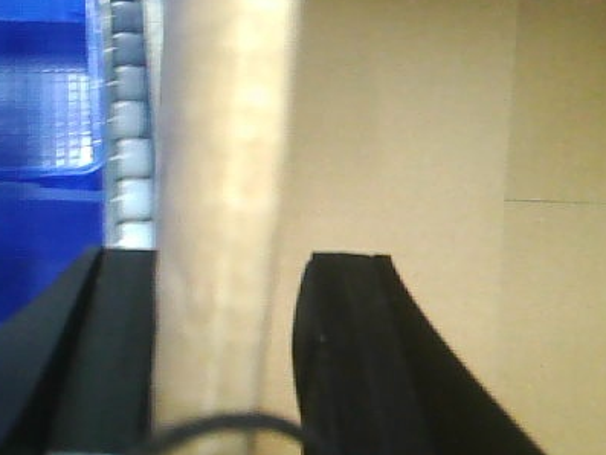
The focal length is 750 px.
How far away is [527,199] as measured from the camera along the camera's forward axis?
35.0cm

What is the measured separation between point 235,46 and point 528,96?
0.288 meters

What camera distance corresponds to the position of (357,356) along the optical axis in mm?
94

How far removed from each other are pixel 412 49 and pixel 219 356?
24.7 centimetres

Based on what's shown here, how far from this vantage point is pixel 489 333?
0.338m

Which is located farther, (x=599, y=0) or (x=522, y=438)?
(x=599, y=0)

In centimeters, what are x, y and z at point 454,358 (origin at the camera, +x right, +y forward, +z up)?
(1.8, 9.6, -1.6)

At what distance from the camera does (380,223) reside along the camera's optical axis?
31.6cm

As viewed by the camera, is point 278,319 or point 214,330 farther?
point 278,319

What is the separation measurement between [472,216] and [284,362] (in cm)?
10.1

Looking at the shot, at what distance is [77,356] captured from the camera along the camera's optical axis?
92 millimetres

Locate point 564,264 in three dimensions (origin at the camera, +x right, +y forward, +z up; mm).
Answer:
(116, 356, -16)

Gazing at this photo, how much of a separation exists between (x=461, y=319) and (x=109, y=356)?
0.256 meters

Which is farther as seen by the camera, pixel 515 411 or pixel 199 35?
pixel 515 411

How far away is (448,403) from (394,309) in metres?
0.019

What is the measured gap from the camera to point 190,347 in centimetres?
8.6

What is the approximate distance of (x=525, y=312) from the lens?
35.3 centimetres

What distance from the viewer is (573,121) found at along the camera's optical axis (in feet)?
1.140

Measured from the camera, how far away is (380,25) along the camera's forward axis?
0.305 m

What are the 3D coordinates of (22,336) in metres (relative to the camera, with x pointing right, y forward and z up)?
(-0.033, 0.088, -0.013)
